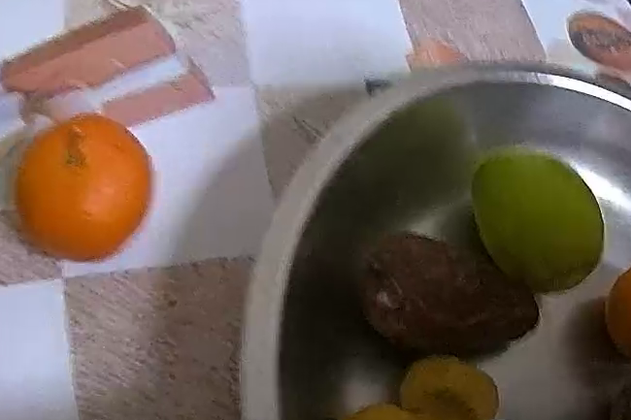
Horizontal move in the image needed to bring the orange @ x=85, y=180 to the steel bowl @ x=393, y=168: right.
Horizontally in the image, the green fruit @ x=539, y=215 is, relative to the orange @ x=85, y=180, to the right.
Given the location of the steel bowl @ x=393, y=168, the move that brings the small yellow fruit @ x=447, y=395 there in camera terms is 14 millimetres left, 64 millimetres up and 28 millimetres forward.
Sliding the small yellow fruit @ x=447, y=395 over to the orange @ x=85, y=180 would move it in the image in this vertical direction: up.
